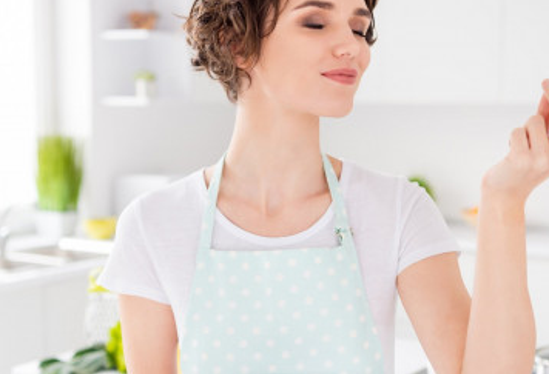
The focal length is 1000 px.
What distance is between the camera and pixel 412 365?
2.47 m

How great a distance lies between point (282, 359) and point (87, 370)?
1279 millimetres

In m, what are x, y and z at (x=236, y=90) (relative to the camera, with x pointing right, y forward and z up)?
(-0.05, 1.27, 0.12)

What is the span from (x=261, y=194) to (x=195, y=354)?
0.22 m

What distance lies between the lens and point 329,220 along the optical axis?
125 centimetres

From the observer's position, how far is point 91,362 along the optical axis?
2.43 m

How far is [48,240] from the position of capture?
4521 mm

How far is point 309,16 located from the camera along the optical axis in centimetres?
118

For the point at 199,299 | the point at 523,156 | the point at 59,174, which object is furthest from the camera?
the point at 59,174

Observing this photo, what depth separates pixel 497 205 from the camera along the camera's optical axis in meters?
1.07

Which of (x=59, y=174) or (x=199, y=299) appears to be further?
(x=59, y=174)

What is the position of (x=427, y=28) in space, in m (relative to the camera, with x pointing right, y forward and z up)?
(0.74, 4.85, 0.77)

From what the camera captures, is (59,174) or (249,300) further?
(59,174)

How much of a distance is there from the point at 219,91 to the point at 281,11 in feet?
13.5

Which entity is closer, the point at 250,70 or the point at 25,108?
the point at 250,70

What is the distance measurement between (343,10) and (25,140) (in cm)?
377

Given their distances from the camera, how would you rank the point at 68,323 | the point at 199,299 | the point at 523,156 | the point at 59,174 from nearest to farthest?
the point at 523,156 → the point at 199,299 → the point at 68,323 → the point at 59,174

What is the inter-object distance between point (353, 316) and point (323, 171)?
0.64 feet

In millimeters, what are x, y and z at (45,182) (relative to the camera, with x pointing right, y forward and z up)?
(-1039, 4551, 20)

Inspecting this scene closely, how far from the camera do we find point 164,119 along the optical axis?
5.21 meters

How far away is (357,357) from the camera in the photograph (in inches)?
47.6

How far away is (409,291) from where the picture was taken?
1.20m

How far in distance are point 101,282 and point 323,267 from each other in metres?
0.27
